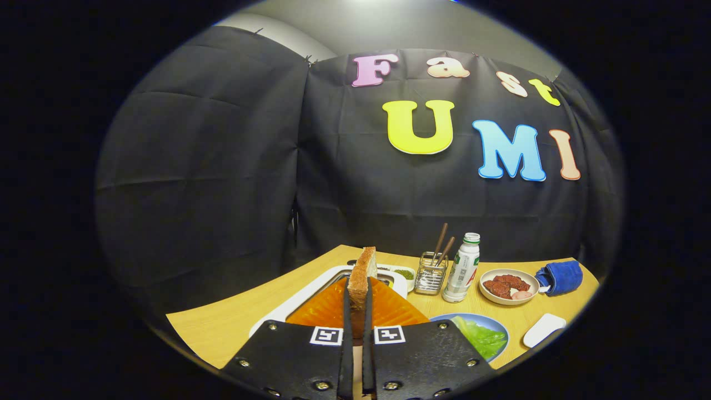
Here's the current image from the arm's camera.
more remote of the point at x=231, y=136 and the white tray at pixel x=308, y=291: the point at x=231, y=136
3D dist the point at x=319, y=275 to the white tray at pixel x=308, y=291: 35.1 cm
lens-to-point at x=299, y=263 distance: 89.4 cm
line length the point at x=245, y=245 to the white bottle at pixel x=462, y=268: 77.0 cm
